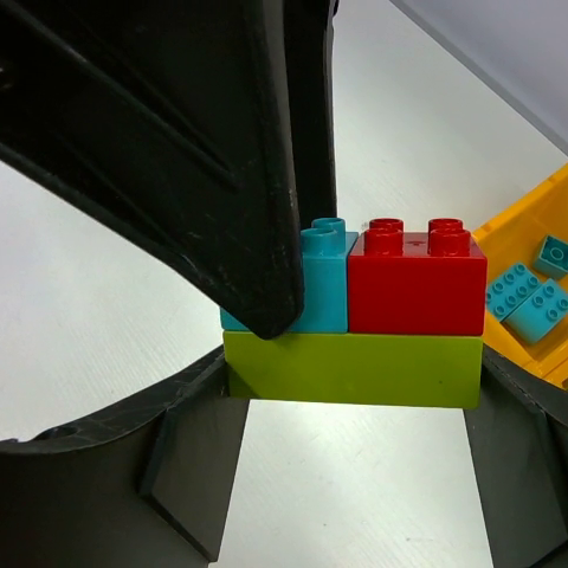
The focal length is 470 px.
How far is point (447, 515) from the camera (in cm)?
35.4
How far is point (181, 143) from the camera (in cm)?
8.7
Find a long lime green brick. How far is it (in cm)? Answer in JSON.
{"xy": [308, 367], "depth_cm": 11.6}
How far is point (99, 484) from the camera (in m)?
0.062
